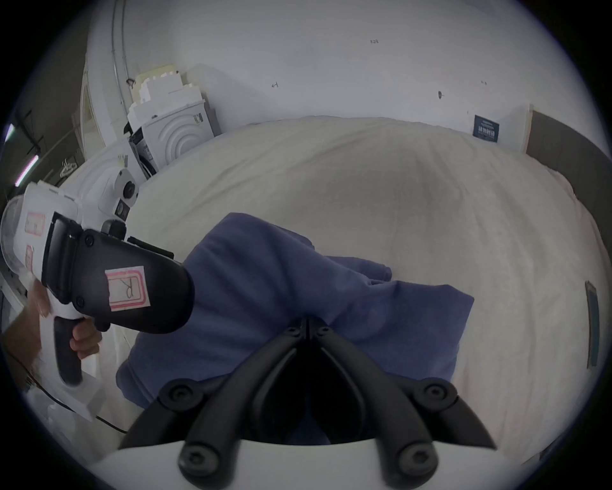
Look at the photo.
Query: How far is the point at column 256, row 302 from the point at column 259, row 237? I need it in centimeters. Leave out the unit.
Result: 4.9
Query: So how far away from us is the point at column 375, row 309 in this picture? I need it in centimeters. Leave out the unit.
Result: 11.5
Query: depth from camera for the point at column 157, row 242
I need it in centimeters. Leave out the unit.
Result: 23.8
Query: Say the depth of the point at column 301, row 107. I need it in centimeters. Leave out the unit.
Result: 92.3
